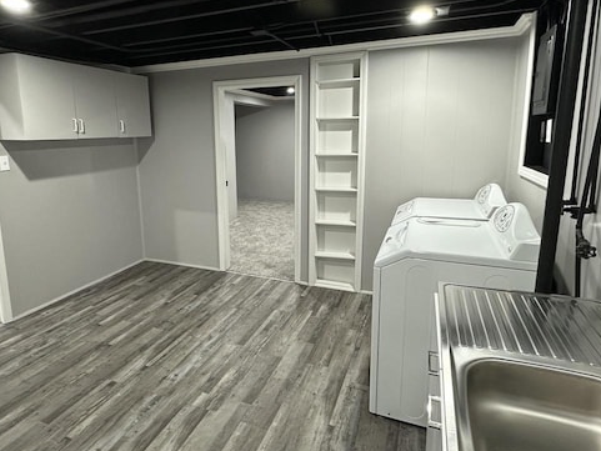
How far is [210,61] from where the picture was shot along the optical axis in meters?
3.66

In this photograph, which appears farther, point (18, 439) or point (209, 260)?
point (209, 260)

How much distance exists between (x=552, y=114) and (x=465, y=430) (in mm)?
1915

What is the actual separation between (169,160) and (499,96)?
10.9 feet

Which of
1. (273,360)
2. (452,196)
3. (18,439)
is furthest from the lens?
(452,196)

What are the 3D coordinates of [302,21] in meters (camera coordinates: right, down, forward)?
(0.01, -1.41, 2.47)

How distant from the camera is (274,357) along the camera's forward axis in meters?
2.71

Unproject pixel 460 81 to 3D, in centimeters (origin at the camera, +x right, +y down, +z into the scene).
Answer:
(131, -120, 312)

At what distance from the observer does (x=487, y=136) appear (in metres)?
3.16

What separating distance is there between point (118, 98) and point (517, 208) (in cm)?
355

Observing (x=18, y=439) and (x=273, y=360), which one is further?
(x=273, y=360)

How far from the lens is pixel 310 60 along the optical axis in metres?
3.39

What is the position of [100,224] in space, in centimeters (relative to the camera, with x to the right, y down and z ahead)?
(-217, -2, 388)

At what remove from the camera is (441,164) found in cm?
332

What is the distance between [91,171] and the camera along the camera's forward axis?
3.70 metres

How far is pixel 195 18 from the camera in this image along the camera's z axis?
7.78ft

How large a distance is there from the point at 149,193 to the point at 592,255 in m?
4.11

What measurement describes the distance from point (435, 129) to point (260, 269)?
2394 millimetres

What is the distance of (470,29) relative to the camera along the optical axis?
2.93m

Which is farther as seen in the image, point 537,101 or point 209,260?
point 209,260

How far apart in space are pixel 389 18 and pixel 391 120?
3.19 ft

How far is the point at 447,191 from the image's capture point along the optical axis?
3.36 m

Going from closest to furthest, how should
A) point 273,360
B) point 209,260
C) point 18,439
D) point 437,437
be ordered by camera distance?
point 437,437, point 18,439, point 273,360, point 209,260
